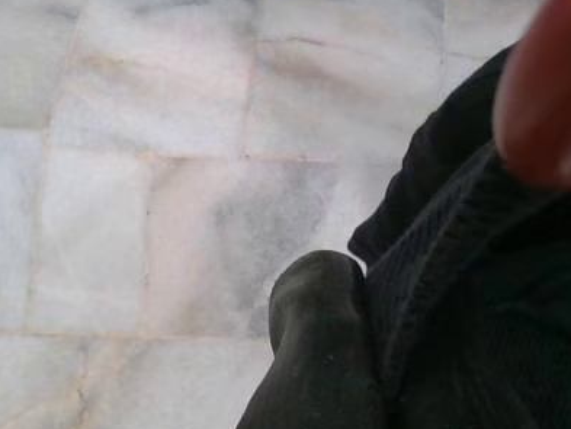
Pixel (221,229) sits 30.3 inches from the camera.
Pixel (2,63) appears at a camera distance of 35.3 inches.
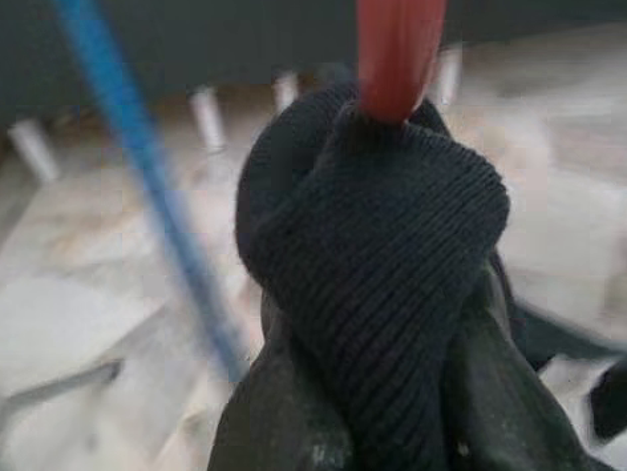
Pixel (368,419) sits 2.1 inches from the camera.
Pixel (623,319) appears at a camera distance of 34.7 inches.
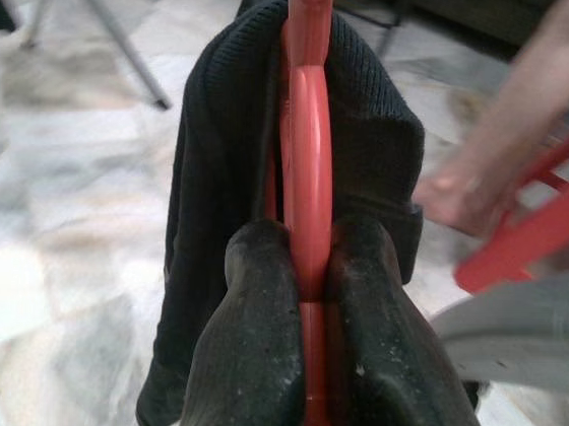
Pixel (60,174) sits 36.2 inches from the camera.
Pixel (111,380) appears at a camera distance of 27.9 inches.
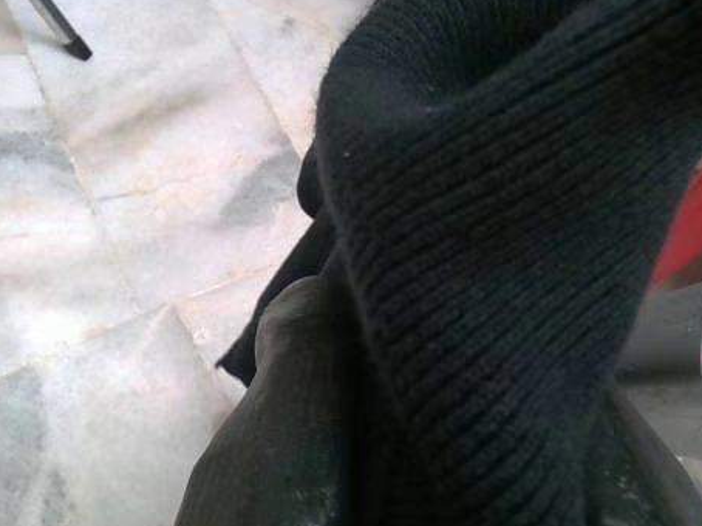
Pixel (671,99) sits 2.2 inches from the camera.
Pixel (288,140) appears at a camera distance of 39.8 inches.
